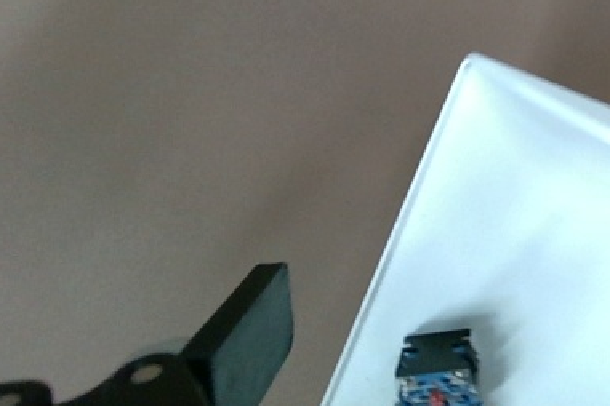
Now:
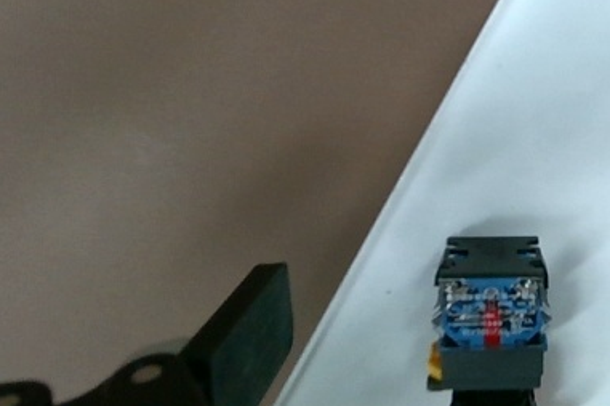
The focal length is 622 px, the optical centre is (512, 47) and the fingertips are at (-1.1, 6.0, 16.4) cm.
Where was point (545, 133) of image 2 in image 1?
[466, 256]
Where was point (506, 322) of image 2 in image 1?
[446, 402]
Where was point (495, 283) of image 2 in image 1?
[435, 376]
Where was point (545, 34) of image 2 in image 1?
[456, 190]
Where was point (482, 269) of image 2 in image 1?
[426, 365]
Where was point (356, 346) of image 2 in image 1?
out of view
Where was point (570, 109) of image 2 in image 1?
[484, 238]
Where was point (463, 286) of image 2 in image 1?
[413, 381]
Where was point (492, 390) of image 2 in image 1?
out of view
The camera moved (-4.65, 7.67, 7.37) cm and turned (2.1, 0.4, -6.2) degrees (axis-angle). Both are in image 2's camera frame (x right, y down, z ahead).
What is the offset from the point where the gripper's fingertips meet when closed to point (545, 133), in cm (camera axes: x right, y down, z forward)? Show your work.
Same point in image 1: (466, 256)
Lens distortion: small
Corrected for the turn = (466, 256) rotated by (-2.1, -0.4, 6.2) degrees = (437, 275)
Shift in y = 275 - 133 = 142 px
Pixels from centre = 275 - 47 = 228 px
Depth = (focal length * move down - pixels from centre * move ahead) / shift = (622 * 7.67 - 228 * 7.37) / 142 = (4770.74 - 1680.36) / 142 = 3090.38 / 142 = 21.8 cm
Right of the camera = (x - centre x) * depth / focal length = (545 - 512) * 21.8 / 622 = 1.2 cm
Down from the camera = (y - centre y) * depth / focal length = (133 - 47) * 21.8 / 622 = 3.0 cm
Offset = (right, down, depth) - fingertips = (1.2, 3.0, 21.8) - (-1.1, 6.0, 16.4) = (2.3, -3.0, 5.4) cm
Would closing now pinch that exact spot? no
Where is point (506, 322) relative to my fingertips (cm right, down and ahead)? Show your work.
Same point in image 1: (446, 402)
Lens distortion: small
Corrected for the turn = (446, 402) rotated by (-2.1, -0.4, 6.2) degrees = (400, 423)
Shift in x = 400 - 506 = -106 px
Pixels from centre = 400 - 512 = -112 px
Depth = (focal length * move right - pixels from centre * move ahead) / shift = (622 * (-4.65) - (-112) * 7.37) / (-106) = (-2892.3 - (-825.44)) / (-106) = -2066.86 / (-106) = 19.5 cm
Right of the camera = (x - centre x) * depth / focal length = (506 - 512) * 19.5 / 622 = -0.2 cm
Down from the camera = (y - centre y) * depth / focal length = (322 - 47) * 19.5 / 622 = 8.6 cm
Offset = (right, down, depth) - fingertips = (-0.2, 8.6, 19.5) - (-1.1, 6.0, 16.4) = (0.9, 2.6, 3.1) cm
Would closing now pinch that exact spot? no
